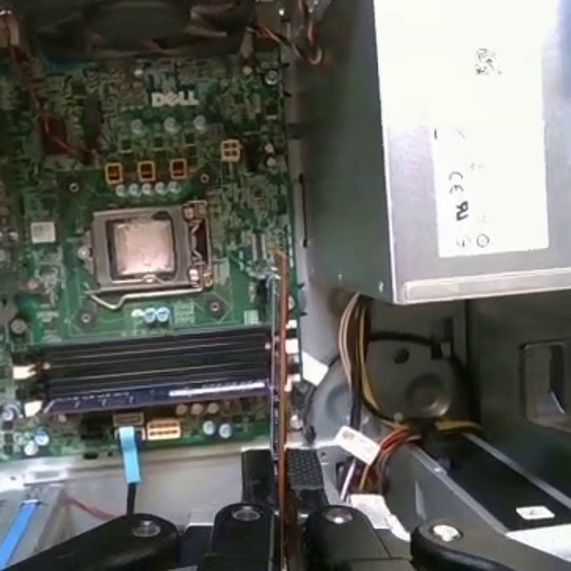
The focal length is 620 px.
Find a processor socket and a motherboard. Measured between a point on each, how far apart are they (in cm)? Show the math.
Processor socket: pixel (145, 248), depth ≈ 35.5 cm
Motherboard: pixel (76, 225), depth ≈ 35.6 cm
Difference across the image ≈ 4.2 cm
Depth difference = 35.6 - 35.5 = 0.1 cm
Straight-line distance = sqrt(difference across the image^2 + depth difference^2) = sqrt(4.2^2 + 0.1^2) = 4.2 cm
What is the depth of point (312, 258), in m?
0.364
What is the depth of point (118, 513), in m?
0.383
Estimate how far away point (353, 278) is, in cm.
27.8
